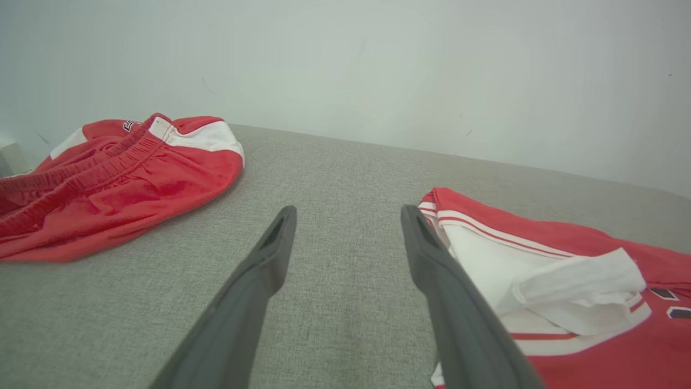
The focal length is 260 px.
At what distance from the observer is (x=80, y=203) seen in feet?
0.682

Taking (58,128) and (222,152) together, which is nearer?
(222,152)

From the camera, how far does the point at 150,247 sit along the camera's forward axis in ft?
0.679

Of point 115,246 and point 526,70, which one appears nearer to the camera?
point 115,246

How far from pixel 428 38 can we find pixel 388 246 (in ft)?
1.523

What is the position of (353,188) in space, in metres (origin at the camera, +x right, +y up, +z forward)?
(0.010, 0.019, 0.299)

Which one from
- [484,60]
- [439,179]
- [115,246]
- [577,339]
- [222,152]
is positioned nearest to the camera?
[577,339]

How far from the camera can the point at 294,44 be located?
51.4 cm

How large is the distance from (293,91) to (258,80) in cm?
7.7

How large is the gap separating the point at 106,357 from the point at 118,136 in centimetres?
24.7

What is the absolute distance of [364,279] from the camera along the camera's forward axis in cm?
20.4

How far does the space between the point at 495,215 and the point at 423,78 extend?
1.280 feet

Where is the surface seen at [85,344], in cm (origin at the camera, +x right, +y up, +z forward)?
(-15.8, -8.5, 15.0)

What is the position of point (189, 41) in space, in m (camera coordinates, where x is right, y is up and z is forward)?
(-0.315, 0.333, 0.516)

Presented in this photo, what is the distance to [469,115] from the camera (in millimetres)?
573

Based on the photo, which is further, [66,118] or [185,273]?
[66,118]

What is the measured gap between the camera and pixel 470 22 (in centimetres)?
48.1

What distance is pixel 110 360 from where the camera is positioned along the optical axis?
146mm

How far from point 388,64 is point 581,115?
446mm

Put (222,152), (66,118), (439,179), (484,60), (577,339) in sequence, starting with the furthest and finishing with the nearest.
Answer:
(66,118) → (484,60) → (439,179) → (222,152) → (577,339)

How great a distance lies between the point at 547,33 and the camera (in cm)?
48.3

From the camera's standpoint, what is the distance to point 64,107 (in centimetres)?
59.0

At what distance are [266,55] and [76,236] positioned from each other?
18.58 inches
